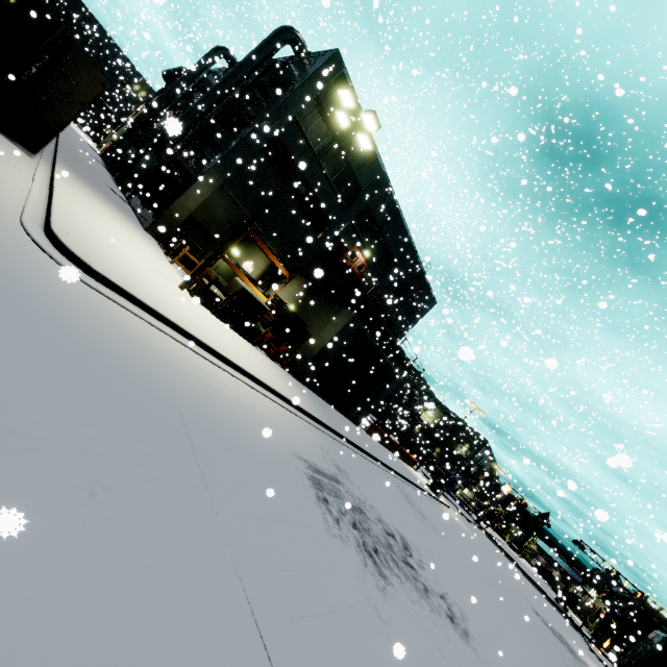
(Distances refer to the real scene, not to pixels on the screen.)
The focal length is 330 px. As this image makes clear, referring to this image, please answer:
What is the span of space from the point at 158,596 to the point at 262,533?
207 centimetres

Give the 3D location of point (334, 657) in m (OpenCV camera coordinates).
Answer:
(0.01, 3.77, 3.88)

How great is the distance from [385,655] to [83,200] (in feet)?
49.2

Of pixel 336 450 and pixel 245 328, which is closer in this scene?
pixel 336 450

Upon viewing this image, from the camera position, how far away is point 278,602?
3.88 meters

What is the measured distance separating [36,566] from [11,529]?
1.85m

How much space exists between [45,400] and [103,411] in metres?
0.67

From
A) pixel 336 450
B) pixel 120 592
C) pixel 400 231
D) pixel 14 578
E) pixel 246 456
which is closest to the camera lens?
pixel 14 578

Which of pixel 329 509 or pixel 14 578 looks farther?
pixel 329 509

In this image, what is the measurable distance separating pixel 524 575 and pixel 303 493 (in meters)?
57.4

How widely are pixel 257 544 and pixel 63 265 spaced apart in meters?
6.32

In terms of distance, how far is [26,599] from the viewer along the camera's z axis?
210cm

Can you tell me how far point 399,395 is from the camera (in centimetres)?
7925

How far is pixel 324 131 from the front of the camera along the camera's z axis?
21.2 meters

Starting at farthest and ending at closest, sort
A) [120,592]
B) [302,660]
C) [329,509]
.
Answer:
[329,509]
[302,660]
[120,592]

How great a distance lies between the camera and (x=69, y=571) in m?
2.42

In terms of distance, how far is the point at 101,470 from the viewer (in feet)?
11.1

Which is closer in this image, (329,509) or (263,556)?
(263,556)

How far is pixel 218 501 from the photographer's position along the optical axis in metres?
4.50

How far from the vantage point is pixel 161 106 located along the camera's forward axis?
3052 cm

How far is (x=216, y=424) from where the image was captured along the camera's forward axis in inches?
251

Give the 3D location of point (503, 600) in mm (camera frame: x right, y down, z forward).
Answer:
(8502, 13339, 16641)

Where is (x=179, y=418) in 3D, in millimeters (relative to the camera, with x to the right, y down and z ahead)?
(-2515, 1390, 5457)
